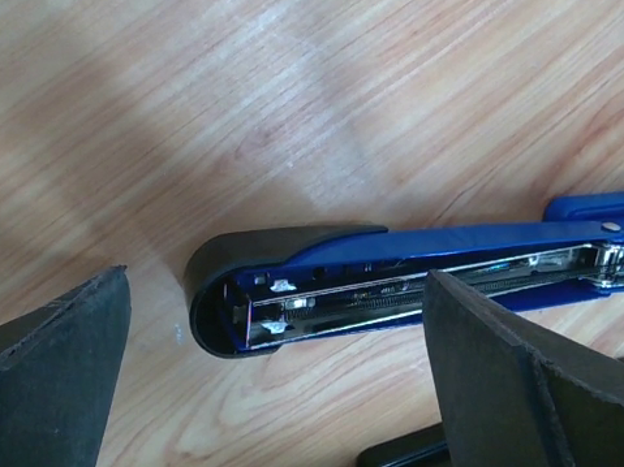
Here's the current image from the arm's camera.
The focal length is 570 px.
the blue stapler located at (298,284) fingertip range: 7 mm
